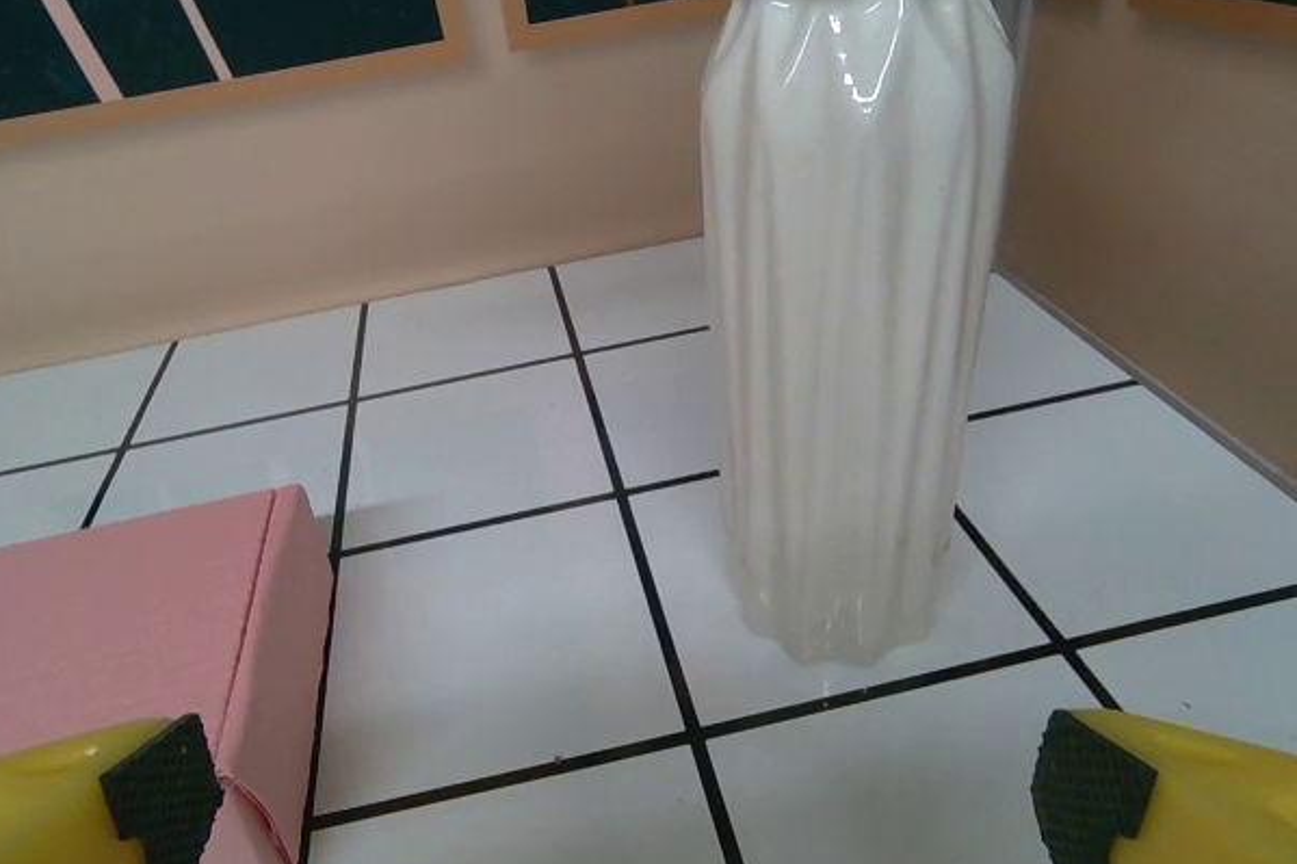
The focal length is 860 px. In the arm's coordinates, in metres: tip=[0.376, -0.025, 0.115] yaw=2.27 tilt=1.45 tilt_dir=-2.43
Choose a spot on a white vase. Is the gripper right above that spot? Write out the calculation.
White vase: pixel (854, 351)
Going straight down, the gripper lands: below the image
Offset right in the image: about 0.048 m
Offset up in the image: about 0.096 m
Image right, in the arm's axes = (cos(yaw), sin(yaw)) = (cos(2.27), sin(2.27)) = (-0.644, 0.765)
Image up, in the arm's axes = (-sin(yaw), cos(yaw)) = (-0.765, -0.644)
Move = offset right * image right + offset up * image up = 0.048 * (-0.644, 0.765) + 0.096 * (-0.765, -0.644) = (-0.104, -0.025) m
Goal = tip + move = (0.376, -0.025) + (-0.104, -0.025) = (0.272, -0.050) m
Distance to move = sqrt((-0.104)^2 + (-0.025)^2) = 0.107 m
Lined up (within 0.02 m)? 0.107 >= 0.02, so no
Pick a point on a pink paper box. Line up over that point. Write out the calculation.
Pink paper box: pixel (85, 655)
Going straight down, the gripper lands: below the image
Offset right in the image: about -0.137 m
Offset up in the image: about 0.085 m
Image right, in the arm's axes = (cos(yaw), sin(yaw)) = (cos(2.27), sin(2.27)) = (-0.644, 0.765)
Image up, in the arm's axes = (-sin(yaw), cos(yaw)) = (-0.765, -0.644)
Move = offset right * image right + offset up * image up = -0.137 * (-0.644, 0.765) + 0.085 * (-0.765, -0.644) = (0.023, -0.160) m
Goal = tip + move = (0.376, -0.025) + (0.023, -0.160) = (0.399, -0.185) m
Distance to move = sqrt(0.023^2 + (-0.160)^2) = 0.162 m
Lined up to begin with (within 0.02 m)? 0.162 >= 0.02, so no
